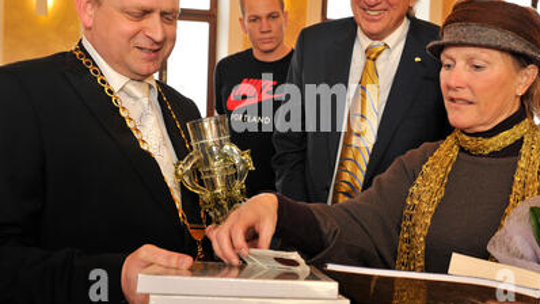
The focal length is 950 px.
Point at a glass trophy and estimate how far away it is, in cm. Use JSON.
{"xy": [215, 167], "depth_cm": 147.8}
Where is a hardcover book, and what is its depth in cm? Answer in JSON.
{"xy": [240, 292], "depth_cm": 108.2}
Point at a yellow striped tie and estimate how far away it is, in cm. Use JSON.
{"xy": [360, 132], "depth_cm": 224.1}
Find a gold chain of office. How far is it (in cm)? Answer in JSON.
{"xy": [143, 141], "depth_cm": 159.4}
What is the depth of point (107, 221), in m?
1.525
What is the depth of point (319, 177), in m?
2.299
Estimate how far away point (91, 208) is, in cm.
151.5
